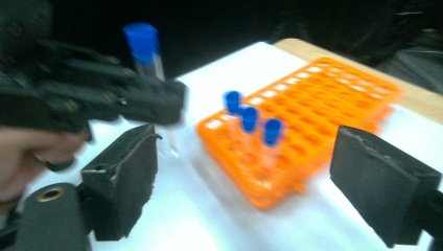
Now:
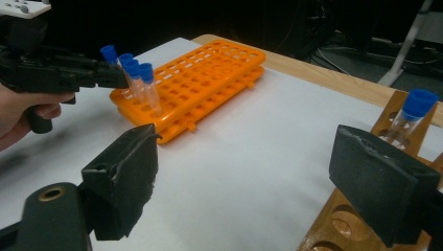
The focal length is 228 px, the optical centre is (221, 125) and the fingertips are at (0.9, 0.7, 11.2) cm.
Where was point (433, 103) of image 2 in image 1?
out of view
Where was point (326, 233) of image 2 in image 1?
out of view
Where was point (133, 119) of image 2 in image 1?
[223, 166]
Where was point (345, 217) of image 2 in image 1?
out of view
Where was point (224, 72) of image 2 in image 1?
[346, 114]
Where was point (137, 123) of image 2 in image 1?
[229, 172]
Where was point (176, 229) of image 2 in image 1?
out of view
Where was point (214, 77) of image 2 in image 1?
[335, 121]
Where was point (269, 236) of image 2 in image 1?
out of view
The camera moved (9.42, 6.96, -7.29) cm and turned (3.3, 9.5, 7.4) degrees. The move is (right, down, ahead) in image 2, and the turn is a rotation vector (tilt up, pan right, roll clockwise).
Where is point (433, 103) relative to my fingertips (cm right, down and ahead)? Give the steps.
Match in image 1: out of view, so can't triangulate
Depth by eye ~ 15.4 cm
Right of the camera ~ 14.5 cm
Down from the camera ~ -1.5 cm
Offset = (right, down, depth) - fingertips = (14.5, -1.5, 15.4) - (0.9, 0.7, 11.2) = (13.6, -2.2, 4.2) cm
Is that point where the fingertips would close? no
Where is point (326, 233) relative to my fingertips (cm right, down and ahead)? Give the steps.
Match in image 1: out of view, so can't triangulate
Depth by eye ~ 13.4 cm
Right of the camera ~ 6.3 cm
Down from the camera ~ 6.5 cm
Offset = (right, down, depth) - fingertips = (6.3, 6.5, 13.4) - (0.9, 0.7, 11.2) = (5.4, 5.8, 2.2) cm
Is that point where the fingertips would close? no
